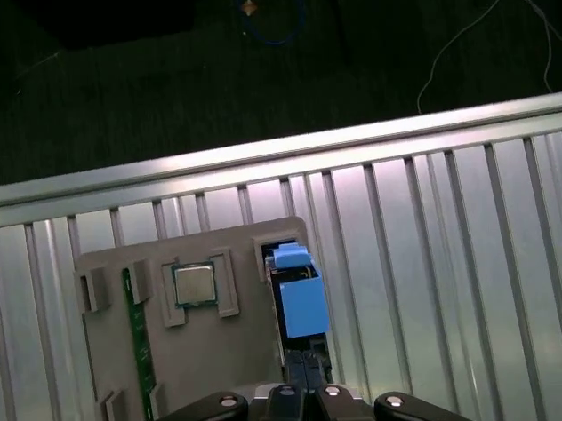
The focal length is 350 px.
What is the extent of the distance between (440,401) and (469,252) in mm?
140

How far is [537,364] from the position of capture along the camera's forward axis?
324 mm

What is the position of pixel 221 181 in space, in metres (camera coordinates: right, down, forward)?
(-0.054, -0.027, 0.324)

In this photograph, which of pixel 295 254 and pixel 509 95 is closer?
pixel 295 254

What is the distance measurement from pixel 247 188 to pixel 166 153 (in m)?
0.856

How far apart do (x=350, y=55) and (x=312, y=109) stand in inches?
8.81

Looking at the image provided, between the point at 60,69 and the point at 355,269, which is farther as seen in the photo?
the point at 60,69

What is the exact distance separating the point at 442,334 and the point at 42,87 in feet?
4.265

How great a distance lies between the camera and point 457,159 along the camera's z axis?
0.333 m

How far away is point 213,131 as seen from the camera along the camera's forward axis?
3.635 ft

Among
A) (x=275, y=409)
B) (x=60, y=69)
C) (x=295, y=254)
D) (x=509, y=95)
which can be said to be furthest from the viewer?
(x=509, y=95)

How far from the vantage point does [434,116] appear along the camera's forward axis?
0.333 meters

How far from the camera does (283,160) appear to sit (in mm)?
328

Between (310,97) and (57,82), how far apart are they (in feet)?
2.648

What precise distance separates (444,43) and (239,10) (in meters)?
0.687

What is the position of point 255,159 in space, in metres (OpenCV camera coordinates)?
(-0.024, -0.047, 0.327)

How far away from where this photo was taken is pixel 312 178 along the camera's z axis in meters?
0.328

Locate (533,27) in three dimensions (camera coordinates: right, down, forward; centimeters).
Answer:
(86.7, -63.1, 120.8)

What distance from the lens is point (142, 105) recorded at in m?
1.107

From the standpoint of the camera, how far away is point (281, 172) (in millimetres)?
326

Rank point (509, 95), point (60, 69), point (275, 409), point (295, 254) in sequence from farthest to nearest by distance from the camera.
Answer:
point (509, 95)
point (60, 69)
point (295, 254)
point (275, 409)

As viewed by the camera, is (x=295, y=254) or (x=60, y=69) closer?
(x=295, y=254)

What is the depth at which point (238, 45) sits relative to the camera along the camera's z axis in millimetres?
1132
